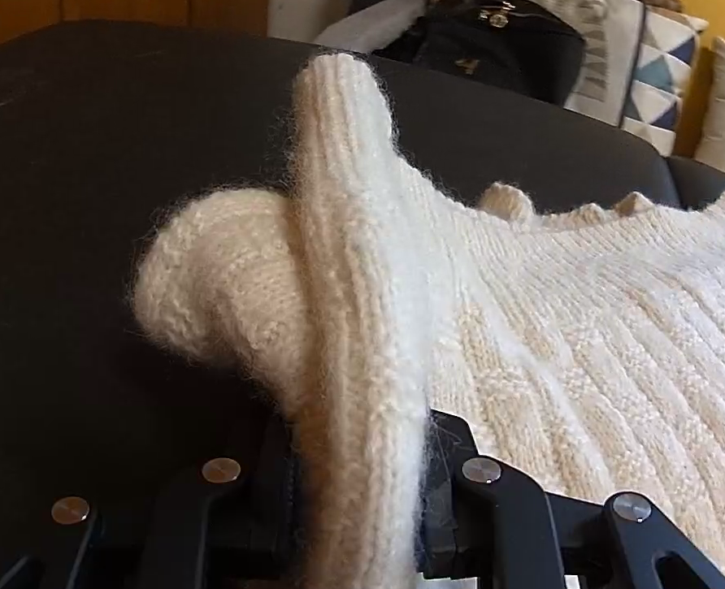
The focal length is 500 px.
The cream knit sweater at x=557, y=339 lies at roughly 168 mm from the camera.
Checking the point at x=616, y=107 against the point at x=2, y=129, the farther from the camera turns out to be the point at x=616, y=107.
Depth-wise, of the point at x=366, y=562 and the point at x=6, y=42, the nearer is the point at x=366, y=562.
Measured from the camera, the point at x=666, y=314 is 186 mm away.
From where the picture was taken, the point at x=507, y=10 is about 695 mm away.
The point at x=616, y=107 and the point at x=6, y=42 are 991 mm apart.
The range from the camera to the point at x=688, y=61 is 681 mm.
